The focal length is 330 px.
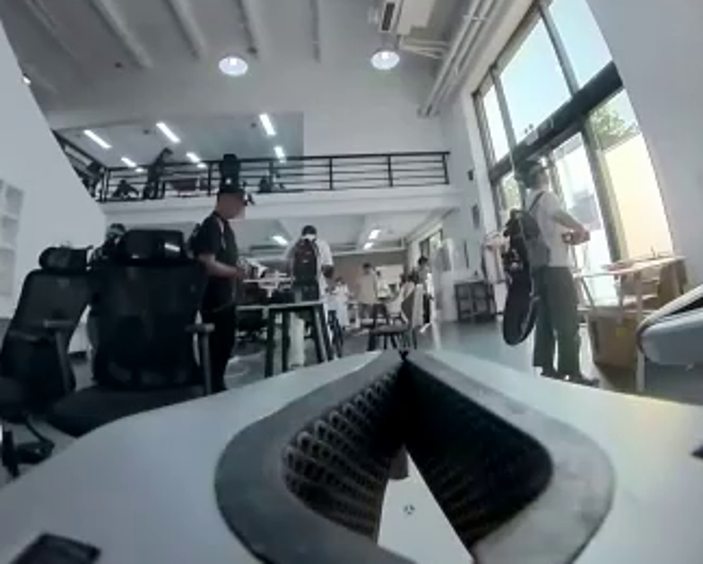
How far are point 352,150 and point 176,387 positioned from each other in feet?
19.99

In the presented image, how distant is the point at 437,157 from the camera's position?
6.57 meters

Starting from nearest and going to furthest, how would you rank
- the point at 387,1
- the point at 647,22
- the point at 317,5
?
1. the point at 647,22
2. the point at 387,1
3. the point at 317,5

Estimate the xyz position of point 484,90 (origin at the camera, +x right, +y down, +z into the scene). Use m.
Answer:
(2.575, -3.671, 5.241)

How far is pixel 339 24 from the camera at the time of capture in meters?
5.24

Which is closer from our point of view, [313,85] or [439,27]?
[439,27]

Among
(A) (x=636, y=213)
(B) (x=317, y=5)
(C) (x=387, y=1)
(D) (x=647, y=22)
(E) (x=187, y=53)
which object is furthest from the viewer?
(E) (x=187, y=53)

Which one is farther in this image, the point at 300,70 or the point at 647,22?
the point at 300,70

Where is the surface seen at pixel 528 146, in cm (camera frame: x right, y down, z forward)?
(270.1, -198.7, 421.5)

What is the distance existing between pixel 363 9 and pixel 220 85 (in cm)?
356.4

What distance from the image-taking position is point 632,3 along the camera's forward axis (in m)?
1.53

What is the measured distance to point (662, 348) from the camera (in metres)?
0.16

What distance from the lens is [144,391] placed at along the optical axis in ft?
4.43

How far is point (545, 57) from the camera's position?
3371 mm

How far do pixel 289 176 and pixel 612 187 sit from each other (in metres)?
5.78

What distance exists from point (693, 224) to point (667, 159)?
594 mm

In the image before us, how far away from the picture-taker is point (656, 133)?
1.85 metres

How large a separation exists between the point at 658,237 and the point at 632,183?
0.68m

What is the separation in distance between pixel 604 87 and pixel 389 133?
463.0 cm

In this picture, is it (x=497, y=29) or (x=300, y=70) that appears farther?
(x=300, y=70)

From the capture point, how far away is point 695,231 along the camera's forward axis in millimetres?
1735

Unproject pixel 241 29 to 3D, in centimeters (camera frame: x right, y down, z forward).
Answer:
(-249.6, -507.2, 540.9)

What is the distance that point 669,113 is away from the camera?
166.7 centimetres
